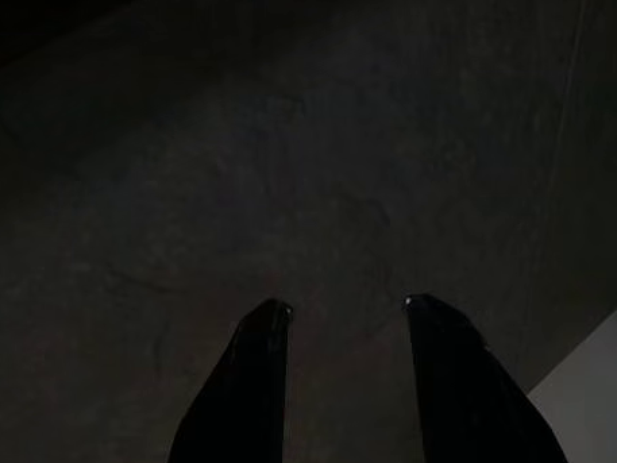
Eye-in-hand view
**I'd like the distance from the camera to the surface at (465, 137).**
about 31.6 cm

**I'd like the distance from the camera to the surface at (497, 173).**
about 36.4 cm

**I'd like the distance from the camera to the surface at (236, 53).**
about 19.9 cm

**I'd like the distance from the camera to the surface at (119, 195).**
about 20.0 cm

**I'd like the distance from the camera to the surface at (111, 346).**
about 23.7 cm

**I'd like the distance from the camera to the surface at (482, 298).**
about 46.4 cm

